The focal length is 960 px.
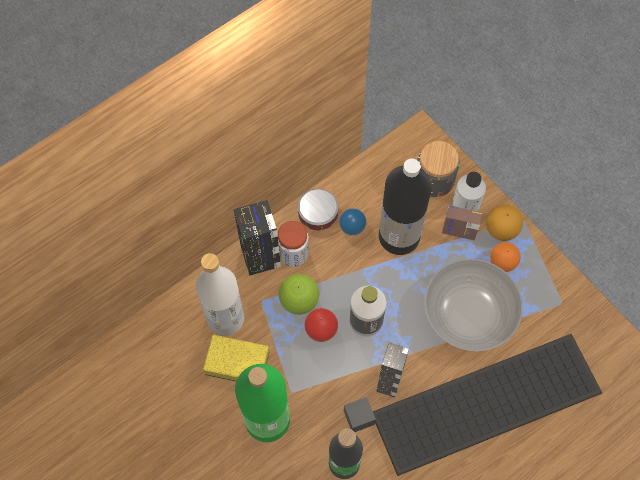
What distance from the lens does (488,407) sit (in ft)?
6.104

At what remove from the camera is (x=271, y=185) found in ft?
8.032

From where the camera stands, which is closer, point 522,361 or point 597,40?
point 522,361

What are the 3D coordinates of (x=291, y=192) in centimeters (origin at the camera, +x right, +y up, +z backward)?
(-7.6, 12.7, -256.8)

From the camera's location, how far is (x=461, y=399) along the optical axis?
1.867 meters

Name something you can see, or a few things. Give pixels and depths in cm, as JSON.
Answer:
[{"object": "bottle", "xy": [404, 208], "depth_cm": 180.4}, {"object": "box", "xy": [392, 369], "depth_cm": 172.4}]

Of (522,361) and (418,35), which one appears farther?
(418,35)

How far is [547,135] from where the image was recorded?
2.919 m

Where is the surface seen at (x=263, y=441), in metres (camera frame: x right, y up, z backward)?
(-0.108, -0.387, -1.846)

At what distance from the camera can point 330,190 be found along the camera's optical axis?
2.069 meters

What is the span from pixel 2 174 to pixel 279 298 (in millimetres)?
580

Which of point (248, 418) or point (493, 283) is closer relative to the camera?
point (248, 418)

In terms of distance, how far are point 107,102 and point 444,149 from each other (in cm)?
69.3

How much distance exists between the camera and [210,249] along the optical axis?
250.1cm

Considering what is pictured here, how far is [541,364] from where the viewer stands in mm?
1895

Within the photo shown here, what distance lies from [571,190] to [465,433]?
1.220m

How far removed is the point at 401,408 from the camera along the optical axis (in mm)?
1860

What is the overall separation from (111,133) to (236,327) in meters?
0.452
